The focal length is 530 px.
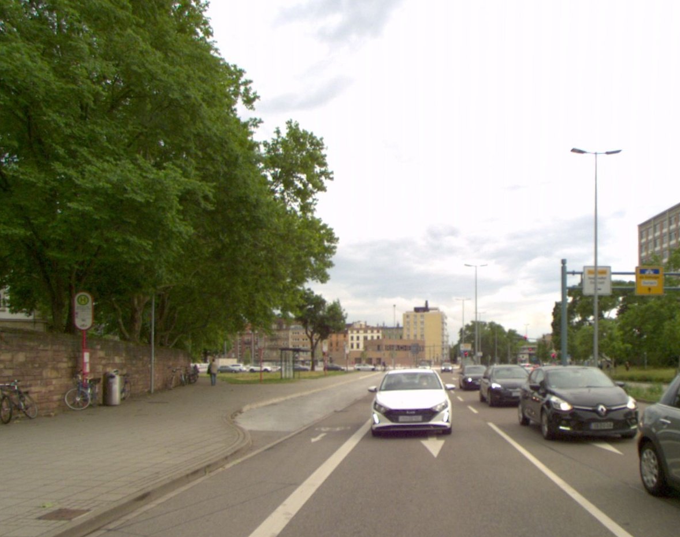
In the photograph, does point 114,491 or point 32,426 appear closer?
point 114,491

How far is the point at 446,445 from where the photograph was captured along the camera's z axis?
985 centimetres

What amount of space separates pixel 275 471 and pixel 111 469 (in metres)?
2.42

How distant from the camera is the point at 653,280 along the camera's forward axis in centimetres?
3031

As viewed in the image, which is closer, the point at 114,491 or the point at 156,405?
the point at 114,491

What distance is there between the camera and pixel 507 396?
55.6 feet

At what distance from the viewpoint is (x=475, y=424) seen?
13126mm

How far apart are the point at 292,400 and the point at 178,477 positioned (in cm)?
1693

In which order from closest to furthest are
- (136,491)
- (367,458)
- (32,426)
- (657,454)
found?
(657,454)
(136,491)
(367,458)
(32,426)

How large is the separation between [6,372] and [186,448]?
6.28m

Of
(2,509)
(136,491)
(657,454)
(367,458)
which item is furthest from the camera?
(367,458)

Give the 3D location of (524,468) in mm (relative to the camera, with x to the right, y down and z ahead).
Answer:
(2823, 3001, 7311)

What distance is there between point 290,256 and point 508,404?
10.8 m

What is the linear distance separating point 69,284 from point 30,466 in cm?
996

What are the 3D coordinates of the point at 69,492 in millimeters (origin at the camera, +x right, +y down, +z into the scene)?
(-3319, 2800, 6641)

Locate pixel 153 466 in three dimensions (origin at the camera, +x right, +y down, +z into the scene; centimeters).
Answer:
(-290, 314, 835)

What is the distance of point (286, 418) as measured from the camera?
55.1 ft

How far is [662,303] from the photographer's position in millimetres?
55955

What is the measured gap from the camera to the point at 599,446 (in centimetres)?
881

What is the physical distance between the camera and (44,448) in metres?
10.0

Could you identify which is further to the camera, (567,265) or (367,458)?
(567,265)

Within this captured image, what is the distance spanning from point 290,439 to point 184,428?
2961 millimetres

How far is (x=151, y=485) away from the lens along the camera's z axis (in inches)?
276
